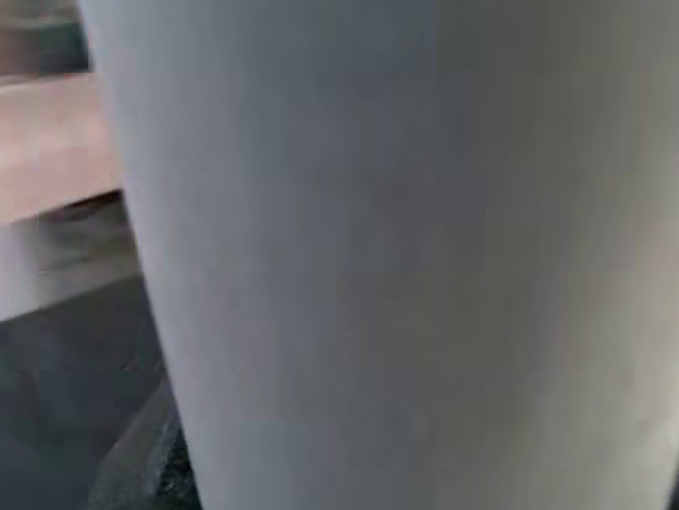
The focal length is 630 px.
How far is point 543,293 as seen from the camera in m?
0.049

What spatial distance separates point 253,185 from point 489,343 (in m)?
0.023

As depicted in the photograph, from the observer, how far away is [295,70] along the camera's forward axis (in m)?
0.043

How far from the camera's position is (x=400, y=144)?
0.044m

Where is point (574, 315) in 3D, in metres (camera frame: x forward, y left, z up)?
(0.050, -0.019, -0.005)

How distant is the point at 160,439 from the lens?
0.068 m

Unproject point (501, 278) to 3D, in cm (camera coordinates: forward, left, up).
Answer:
(4.8, -1.2, -0.2)

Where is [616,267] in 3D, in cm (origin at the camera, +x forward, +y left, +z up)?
(4.9, -2.2, -0.1)

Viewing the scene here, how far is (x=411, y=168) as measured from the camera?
0.147ft

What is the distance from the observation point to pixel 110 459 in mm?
68

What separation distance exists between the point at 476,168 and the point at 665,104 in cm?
1.4

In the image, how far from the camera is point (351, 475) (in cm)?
5.8

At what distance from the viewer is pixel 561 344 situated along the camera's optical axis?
51mm

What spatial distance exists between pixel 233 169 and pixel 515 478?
37 mm

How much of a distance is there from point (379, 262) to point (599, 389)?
0.023m

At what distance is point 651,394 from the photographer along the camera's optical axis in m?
0.057

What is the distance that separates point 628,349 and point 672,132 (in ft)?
0.062
